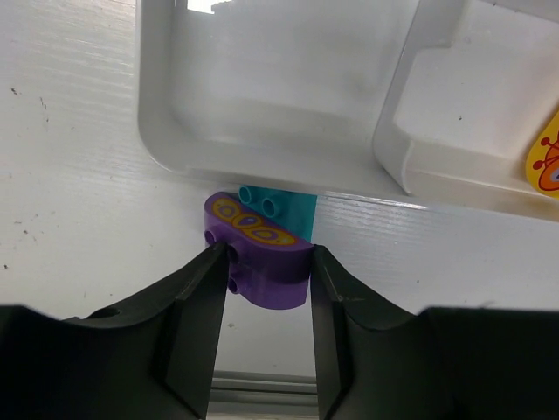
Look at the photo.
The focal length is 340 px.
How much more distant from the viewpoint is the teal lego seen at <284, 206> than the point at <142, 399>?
85 millimeters
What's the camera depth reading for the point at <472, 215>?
196 millimeters
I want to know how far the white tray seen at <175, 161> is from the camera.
126 millimeters
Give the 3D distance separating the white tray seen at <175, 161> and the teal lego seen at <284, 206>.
50 millimeters
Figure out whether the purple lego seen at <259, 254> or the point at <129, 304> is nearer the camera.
The point at <129, 304>
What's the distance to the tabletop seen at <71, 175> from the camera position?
167 millimeters
